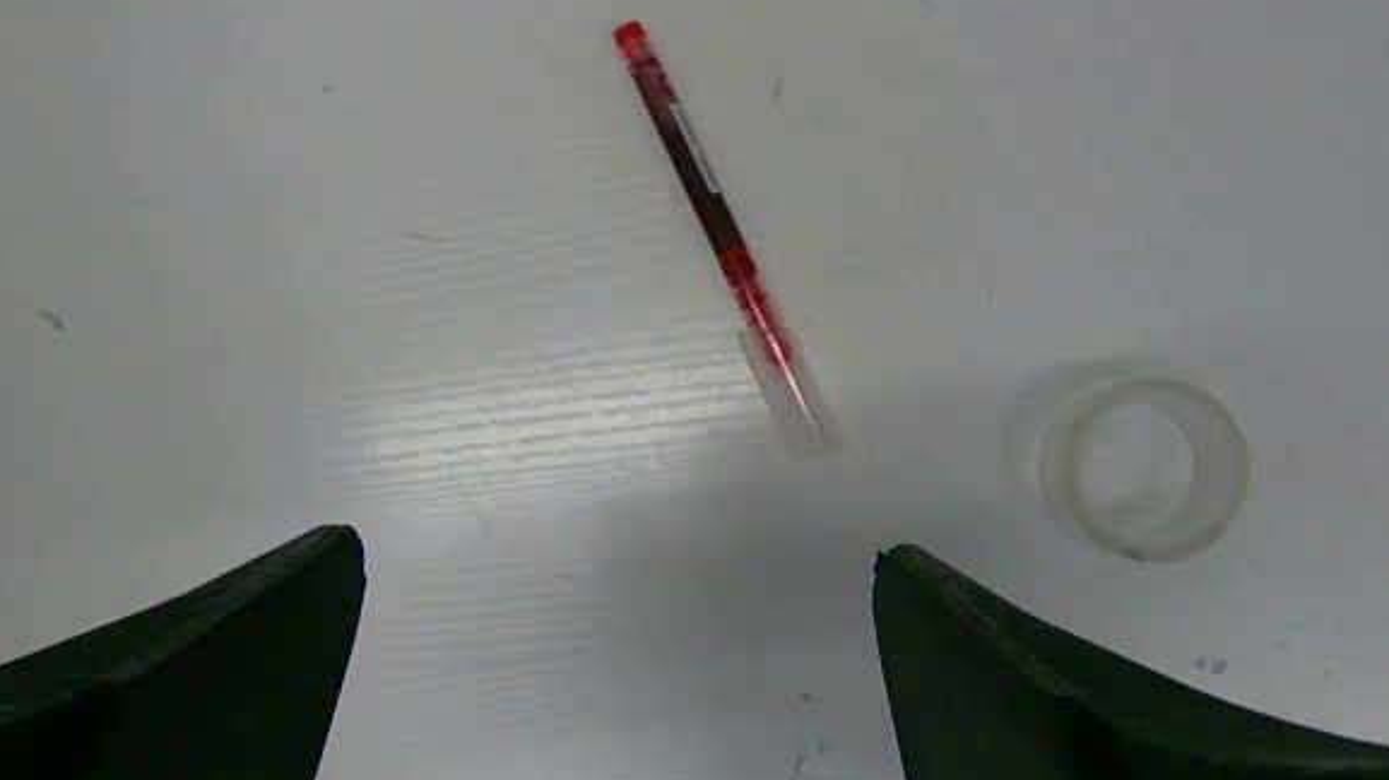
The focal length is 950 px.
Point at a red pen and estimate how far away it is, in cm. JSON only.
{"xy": [807, 429], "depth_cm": 28.3}
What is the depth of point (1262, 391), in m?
0.27
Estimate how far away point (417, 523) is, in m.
0.29
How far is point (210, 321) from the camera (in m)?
0.30
